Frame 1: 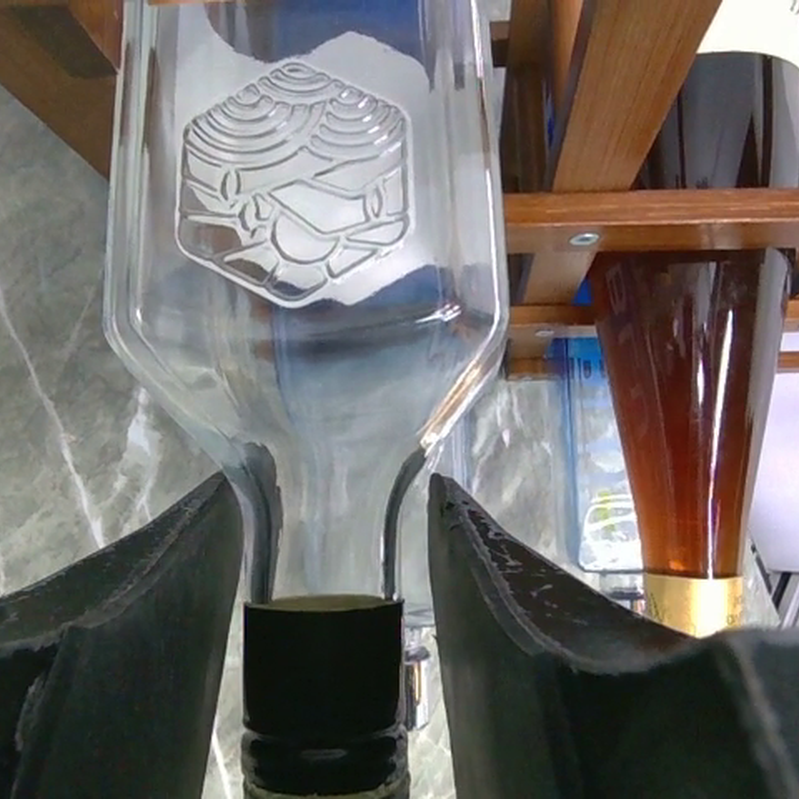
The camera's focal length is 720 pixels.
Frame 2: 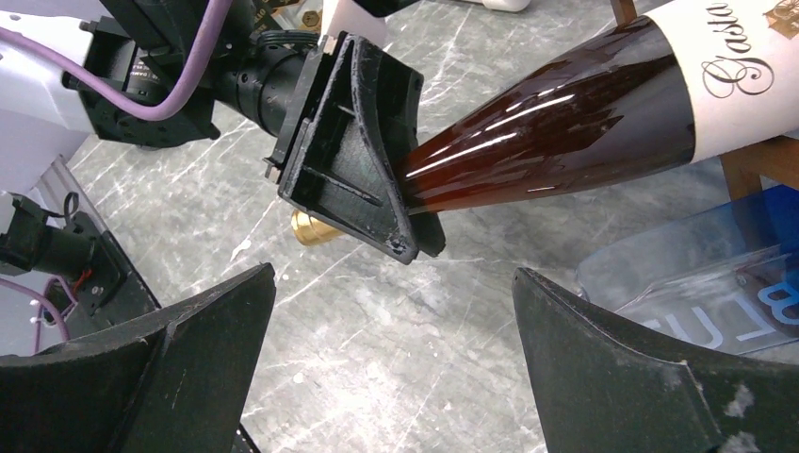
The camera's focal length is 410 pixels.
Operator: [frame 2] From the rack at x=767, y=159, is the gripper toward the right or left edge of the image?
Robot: left
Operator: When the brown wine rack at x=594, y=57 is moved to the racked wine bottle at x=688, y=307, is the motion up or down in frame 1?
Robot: down
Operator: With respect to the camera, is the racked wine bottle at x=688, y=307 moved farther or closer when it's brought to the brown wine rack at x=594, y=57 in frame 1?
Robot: closer
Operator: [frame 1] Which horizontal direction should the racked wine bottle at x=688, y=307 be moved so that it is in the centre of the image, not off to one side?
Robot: left
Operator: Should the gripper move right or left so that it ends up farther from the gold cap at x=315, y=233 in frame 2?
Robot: right
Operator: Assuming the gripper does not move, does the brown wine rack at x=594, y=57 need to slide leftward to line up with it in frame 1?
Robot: yes
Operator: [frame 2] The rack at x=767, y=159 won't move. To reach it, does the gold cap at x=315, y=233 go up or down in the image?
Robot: up
